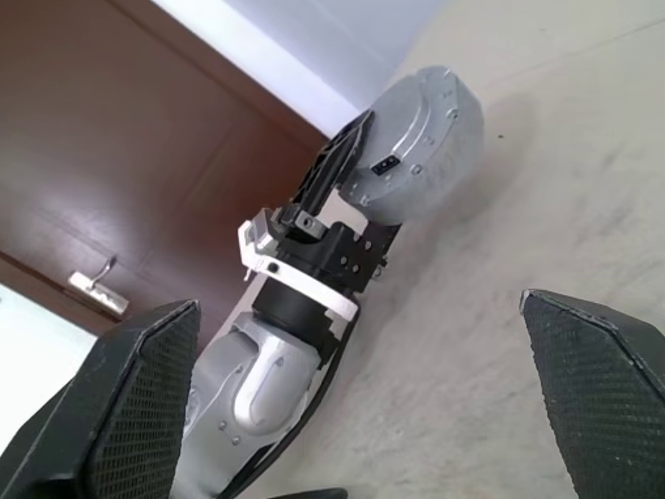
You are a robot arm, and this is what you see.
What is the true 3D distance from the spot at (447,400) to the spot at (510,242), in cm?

around 9.1 cm

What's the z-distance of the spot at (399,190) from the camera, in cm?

around 28.3 cm

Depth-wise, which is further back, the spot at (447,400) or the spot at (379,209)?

the spot at (379,209)

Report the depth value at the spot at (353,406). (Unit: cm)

around 32.1 cm

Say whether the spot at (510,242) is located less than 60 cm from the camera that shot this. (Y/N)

Y

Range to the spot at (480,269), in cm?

around 28.9 cm

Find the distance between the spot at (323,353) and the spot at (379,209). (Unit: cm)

around 9.9 cm

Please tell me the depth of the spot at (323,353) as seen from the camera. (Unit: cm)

around 32.5 cm

